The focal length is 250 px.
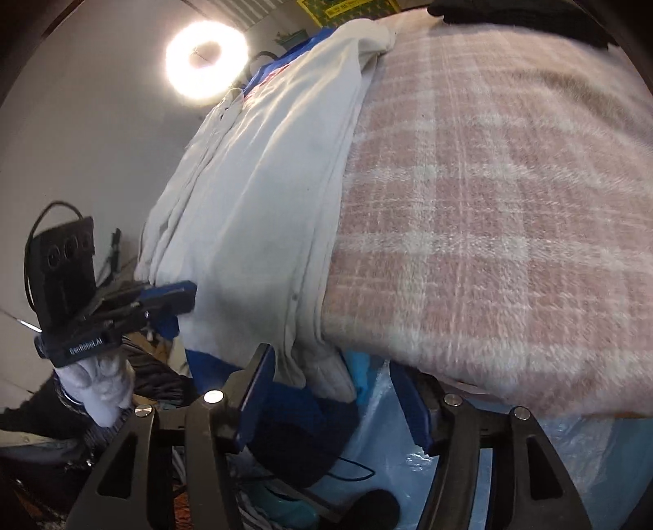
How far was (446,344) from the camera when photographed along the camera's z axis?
0.084 metres

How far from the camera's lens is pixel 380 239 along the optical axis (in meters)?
0.117

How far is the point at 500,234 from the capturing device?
0.082 metres

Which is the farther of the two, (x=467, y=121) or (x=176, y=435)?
(x=467, y=121)

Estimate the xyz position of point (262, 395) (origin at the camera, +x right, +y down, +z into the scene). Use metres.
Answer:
(-0.028, 0.047, 0.094)

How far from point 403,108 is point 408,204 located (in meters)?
0.085

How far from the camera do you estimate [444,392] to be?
3.20 inches

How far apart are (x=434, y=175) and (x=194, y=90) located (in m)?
0.953

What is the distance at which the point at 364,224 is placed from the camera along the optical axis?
0.126m

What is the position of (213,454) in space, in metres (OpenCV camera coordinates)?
(-0.032, 0.047, 0.051)

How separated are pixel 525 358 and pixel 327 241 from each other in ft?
0.359

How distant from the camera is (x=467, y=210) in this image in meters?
0.094

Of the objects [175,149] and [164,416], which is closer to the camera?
[164,416]

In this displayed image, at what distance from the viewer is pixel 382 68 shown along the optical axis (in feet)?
0.565

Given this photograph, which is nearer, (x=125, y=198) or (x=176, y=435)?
(x=176, y=435)

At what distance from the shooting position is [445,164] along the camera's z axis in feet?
0.351

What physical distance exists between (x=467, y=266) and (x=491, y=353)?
35mm

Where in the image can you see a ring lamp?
(206,59)
